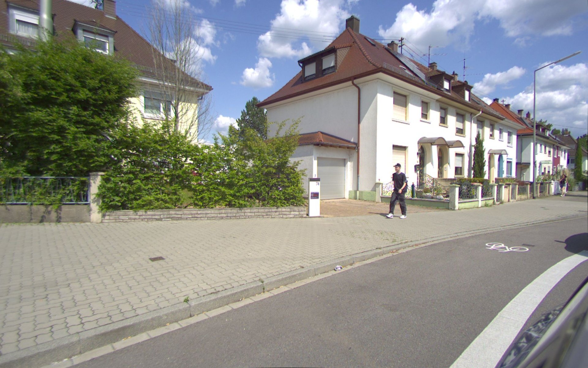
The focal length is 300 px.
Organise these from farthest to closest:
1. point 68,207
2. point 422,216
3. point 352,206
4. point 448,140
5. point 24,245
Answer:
point 448,140, point 352,206, point 422,216, point 68,207, point 24,245

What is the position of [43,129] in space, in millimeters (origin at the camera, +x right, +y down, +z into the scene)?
(-5837, -1156, 7206)

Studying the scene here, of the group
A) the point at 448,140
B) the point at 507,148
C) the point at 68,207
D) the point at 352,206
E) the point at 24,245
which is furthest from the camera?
the point at 507,148

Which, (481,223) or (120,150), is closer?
(120,150)

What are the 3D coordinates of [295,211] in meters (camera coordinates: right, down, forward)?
(0.17, 0.90, 9.19)

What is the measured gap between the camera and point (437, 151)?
19616 millimetres

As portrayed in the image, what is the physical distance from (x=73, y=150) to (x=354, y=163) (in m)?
12.6

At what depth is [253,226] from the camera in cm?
753

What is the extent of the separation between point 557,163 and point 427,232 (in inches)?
1994

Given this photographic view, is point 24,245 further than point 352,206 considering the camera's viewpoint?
No

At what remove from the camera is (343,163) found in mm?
16656

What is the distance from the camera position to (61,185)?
7.92m

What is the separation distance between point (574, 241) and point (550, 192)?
20.7m

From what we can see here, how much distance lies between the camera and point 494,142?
87.7 ft

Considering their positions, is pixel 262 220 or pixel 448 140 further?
pixel 448 140

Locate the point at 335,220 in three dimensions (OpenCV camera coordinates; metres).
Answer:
(1.33, 1.13, 8.99)

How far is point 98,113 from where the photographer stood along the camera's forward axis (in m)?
7.87

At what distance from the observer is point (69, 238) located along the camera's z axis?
6.03m

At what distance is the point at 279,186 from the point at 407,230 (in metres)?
3.88

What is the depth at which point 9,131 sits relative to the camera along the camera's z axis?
730 cm

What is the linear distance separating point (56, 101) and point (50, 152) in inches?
50.2

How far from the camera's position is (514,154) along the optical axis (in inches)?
1197

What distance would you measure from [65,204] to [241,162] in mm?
4594
